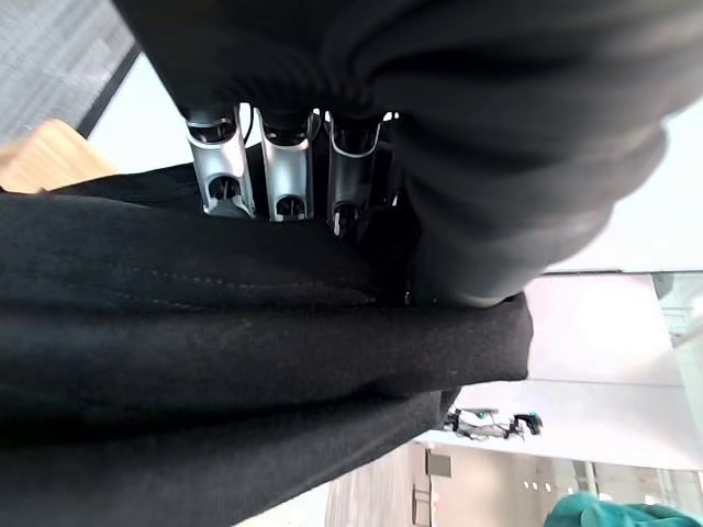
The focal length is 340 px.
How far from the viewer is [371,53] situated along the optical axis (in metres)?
0.056

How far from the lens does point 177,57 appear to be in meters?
0.064

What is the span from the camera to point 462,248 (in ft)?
0.231

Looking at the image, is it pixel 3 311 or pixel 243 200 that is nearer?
pixel 3 311

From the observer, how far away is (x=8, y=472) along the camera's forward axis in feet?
0.213

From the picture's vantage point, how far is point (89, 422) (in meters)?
0.076

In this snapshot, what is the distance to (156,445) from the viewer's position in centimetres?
7.2

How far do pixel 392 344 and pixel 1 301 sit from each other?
88mm

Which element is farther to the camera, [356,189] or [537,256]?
[356,189]

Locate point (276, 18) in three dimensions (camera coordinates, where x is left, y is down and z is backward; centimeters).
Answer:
(1.3, -4.2, -5.4)

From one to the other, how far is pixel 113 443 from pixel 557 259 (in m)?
0.100

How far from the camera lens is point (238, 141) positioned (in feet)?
0.310

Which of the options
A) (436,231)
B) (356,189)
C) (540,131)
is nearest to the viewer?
(540,131)

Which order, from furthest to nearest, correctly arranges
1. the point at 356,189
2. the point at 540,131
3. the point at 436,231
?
1. the point at 356,189
2. the point at 436,231
3. the point at 540,131

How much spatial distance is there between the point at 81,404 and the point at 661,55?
11.8cm

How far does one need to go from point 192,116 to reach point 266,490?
89mm

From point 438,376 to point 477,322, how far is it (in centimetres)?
1.5

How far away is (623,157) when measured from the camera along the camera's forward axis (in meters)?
0.055

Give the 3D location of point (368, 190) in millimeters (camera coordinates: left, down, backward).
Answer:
(-3, -28, -104)

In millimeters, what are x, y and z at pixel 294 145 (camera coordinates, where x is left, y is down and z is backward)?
(18, -39, -97)

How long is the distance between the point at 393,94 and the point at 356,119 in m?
0.028

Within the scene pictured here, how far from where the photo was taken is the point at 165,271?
0.082 meters
